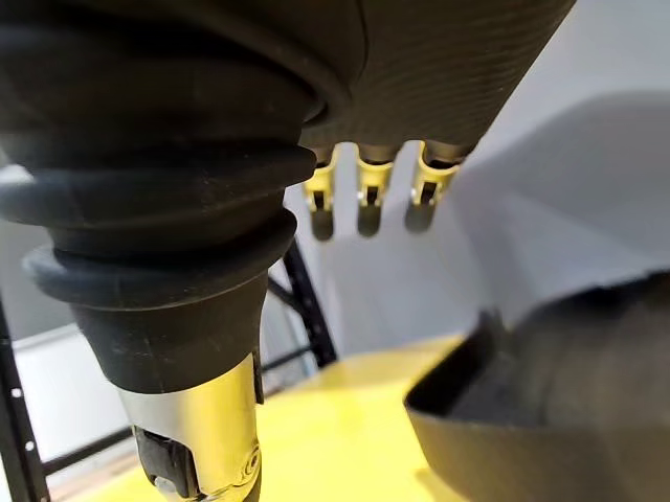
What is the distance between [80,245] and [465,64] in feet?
0.31

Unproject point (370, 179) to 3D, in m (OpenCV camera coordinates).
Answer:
(0.021, -0.042, 0.156)

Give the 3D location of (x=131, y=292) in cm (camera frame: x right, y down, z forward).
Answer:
(-3.9, 0.6, 6.3)

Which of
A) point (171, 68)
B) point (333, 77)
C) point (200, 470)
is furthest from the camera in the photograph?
point (200, 470)

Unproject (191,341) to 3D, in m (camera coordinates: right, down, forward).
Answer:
(-0.035, 0.020, 0.080)

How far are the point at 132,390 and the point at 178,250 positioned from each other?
50mm

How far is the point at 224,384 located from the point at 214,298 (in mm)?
32

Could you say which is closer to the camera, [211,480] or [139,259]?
[139,259]

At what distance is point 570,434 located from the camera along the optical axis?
10.1 cm

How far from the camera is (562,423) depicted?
0.17 meters

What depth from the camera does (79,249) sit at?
0.212 feet

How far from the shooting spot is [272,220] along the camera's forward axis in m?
0.08

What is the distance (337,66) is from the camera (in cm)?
6.8

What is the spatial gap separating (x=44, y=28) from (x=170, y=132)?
0.02m

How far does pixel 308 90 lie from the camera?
0.07 meters

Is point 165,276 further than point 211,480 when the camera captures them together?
No

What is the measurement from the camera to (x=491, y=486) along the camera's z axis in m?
0.12

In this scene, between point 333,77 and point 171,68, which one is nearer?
point 171,68

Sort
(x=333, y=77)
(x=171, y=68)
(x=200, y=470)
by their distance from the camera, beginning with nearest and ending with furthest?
(x=171, y=68)
(x=333, y=77)
(x=200, y=470)

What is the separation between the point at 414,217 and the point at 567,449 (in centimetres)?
11.0

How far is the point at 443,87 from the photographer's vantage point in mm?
80

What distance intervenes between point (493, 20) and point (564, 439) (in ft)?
0.40

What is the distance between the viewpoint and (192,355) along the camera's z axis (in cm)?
8.3
